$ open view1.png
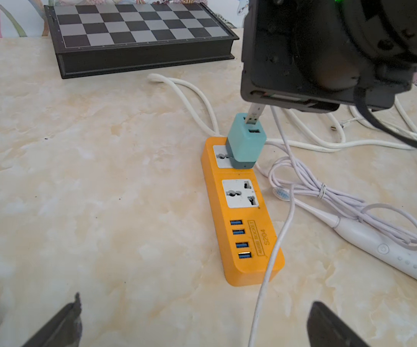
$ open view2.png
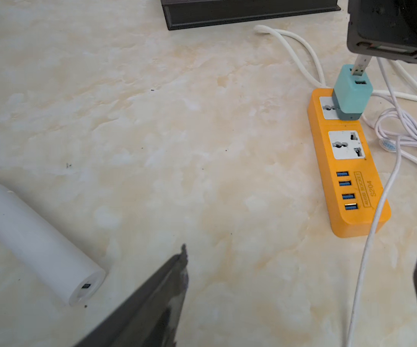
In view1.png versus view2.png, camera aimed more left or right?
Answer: right
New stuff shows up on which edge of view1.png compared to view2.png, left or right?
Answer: right
